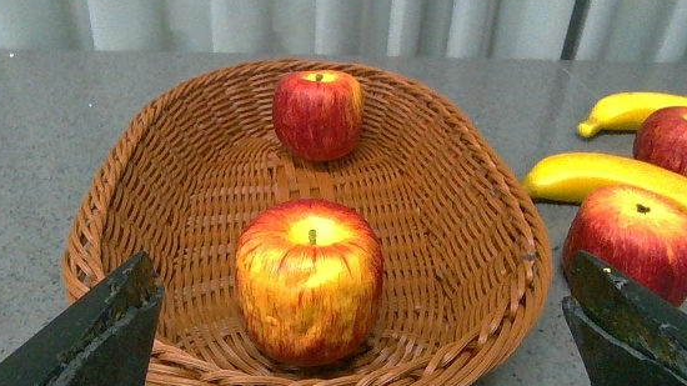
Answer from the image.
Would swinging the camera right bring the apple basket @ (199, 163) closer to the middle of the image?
No.
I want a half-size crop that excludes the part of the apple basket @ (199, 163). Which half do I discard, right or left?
Left.
